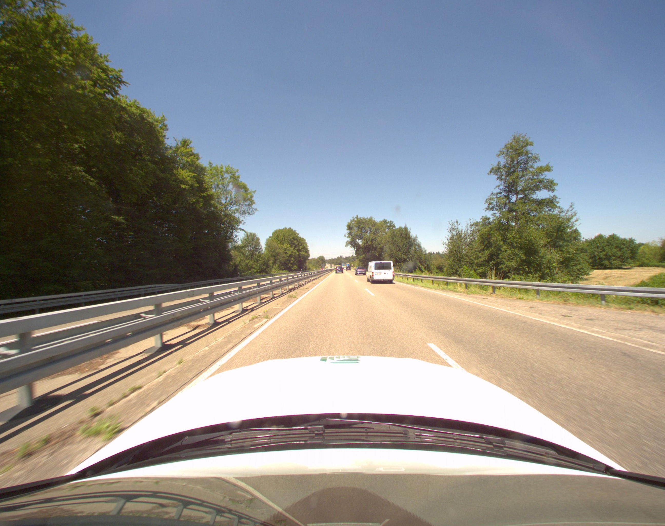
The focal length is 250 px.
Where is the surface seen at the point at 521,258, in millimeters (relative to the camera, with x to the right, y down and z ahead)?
(13812, -247, 18606)

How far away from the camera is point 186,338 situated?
5.72 metres

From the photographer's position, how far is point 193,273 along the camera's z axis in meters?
28.3

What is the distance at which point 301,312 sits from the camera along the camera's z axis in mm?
8629

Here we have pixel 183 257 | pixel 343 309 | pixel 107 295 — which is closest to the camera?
pixel 343 309

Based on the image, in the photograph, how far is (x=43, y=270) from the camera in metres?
12.9

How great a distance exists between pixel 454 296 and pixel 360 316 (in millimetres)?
8007

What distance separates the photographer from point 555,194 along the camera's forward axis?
87.6 ft

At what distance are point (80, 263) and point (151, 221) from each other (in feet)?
22.3

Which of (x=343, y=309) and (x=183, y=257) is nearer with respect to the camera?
(x=343, y=309)

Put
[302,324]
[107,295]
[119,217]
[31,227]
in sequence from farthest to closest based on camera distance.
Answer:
[119,217] → [107,295] → [31,227] → [302,324]

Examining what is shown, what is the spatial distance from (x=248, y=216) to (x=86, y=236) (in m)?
24.1

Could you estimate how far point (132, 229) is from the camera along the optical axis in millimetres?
19245

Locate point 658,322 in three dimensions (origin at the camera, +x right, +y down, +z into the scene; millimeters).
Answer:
(8177, 1536, 6333)

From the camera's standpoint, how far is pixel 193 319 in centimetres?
536

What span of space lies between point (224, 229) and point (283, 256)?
45.3m

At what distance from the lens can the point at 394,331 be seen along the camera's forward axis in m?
5.89

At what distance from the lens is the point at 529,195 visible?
1262 inches

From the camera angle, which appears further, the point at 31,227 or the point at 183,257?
the point at 183,257

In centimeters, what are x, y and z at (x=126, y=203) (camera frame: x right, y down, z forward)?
(-1757, -478, 2078)

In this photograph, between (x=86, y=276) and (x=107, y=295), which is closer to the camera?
(x=86, y=276)

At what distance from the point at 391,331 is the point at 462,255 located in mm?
22110

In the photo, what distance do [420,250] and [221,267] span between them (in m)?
31.5
